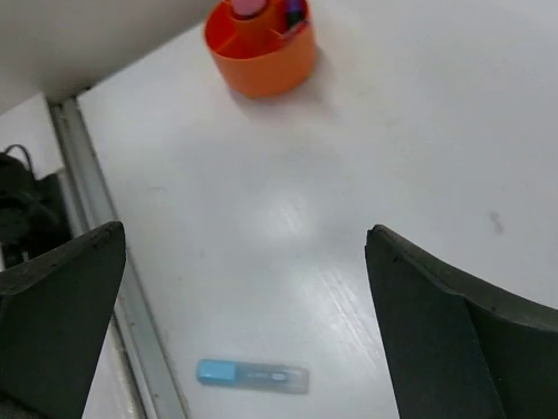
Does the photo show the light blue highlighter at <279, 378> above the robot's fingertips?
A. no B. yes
A.
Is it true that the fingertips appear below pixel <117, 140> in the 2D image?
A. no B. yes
B.
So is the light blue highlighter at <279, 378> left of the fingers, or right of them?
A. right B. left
A.
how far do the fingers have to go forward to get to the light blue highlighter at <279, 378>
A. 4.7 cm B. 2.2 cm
A.
